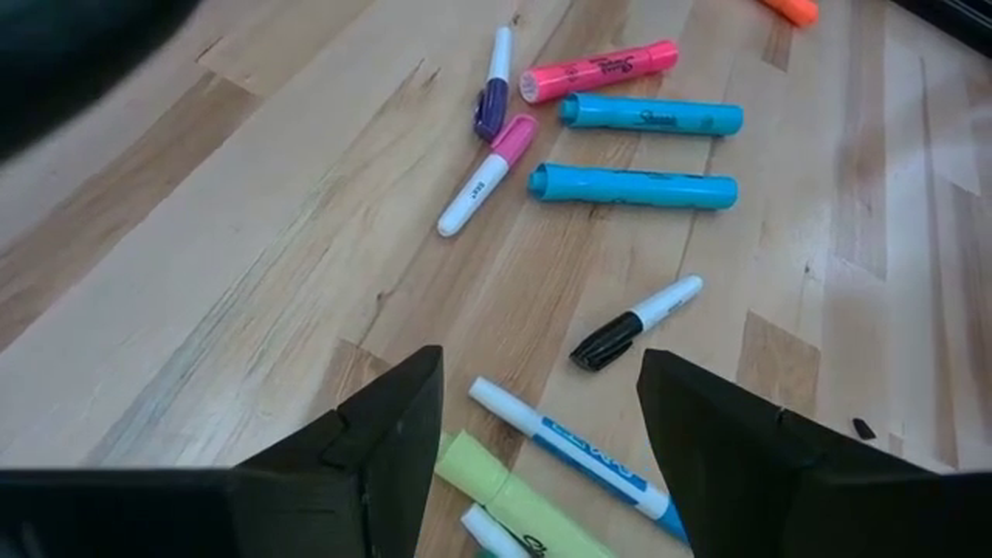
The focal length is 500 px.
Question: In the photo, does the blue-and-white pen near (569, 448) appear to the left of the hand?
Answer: no

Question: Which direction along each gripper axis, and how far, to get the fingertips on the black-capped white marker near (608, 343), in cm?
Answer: right 3.7cm, down 4.5cm, forward 10.2cm

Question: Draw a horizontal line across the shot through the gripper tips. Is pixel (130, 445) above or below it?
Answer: below

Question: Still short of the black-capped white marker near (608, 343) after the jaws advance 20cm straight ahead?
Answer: no

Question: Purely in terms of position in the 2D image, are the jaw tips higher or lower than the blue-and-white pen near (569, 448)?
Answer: higher

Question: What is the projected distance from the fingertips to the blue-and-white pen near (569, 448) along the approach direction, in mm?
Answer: 67mm

